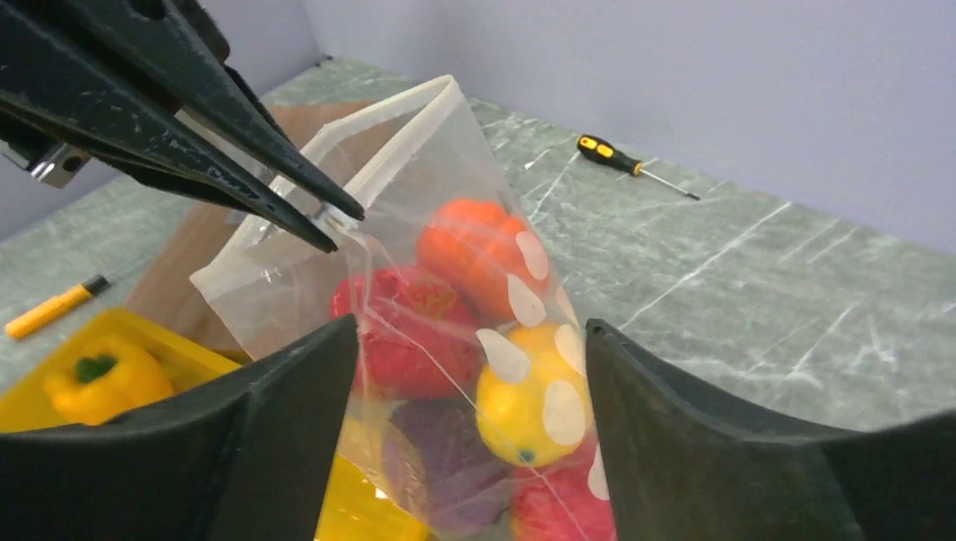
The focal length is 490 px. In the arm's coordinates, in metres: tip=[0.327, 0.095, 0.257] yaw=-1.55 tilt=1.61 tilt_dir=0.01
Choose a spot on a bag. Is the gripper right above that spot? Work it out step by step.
Bag: pixel (469, 402)
Going straight down, the gripper lands at: (504, 466)
Offset right in the picture ≈ -0.013 m
Offset up in the picture ≈ 0.019 m
Picture right, in the arm's axes = (cos(yaw), sin(yaw)) = (cos(-1.55), sin(-1.55)) = (0.021, -1.000)
Picture up, in the arm's axes = (-sin(yaw), cos(yaw)) = (1.000, 0.021)
Move = offset right × picture right + offset up × picture up = -0.013 × (0.021, -1.000) + 0.019 × (1.000, 0.021) = (0.019, 0.013) m
Target = tip + move = (0.327, 0.095) + (0.019, 0.013) = (0.346, 0.108) m
Length of the move = √(0.019² + 0.013²) = 0.023 m
Lined up (within 0.02 m)? 0.023 ≥ 0.02, so no
